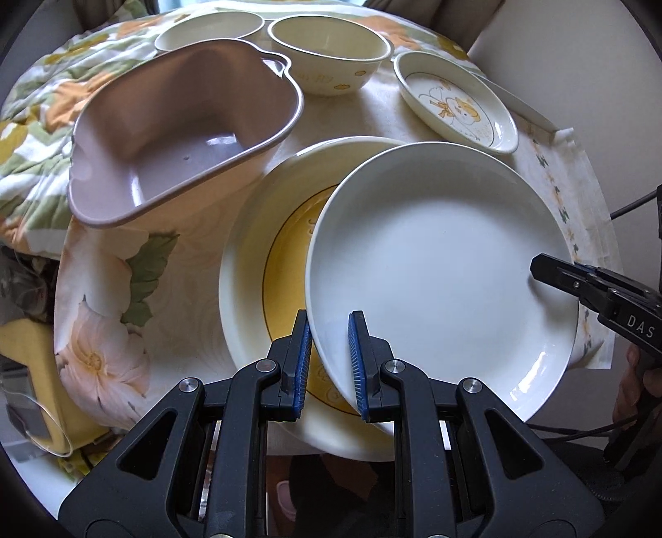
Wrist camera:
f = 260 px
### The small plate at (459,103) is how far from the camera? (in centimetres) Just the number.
25.7

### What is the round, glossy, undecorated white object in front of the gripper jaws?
It is a plate.

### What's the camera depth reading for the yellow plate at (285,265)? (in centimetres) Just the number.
14.8

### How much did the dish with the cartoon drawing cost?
Can't tell from the photo

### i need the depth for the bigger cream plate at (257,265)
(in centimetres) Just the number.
13.5

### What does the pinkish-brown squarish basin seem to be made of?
Plastic, by the look of it

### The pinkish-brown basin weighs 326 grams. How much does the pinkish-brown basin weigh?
326 grams

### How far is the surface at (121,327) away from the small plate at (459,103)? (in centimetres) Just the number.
40.9

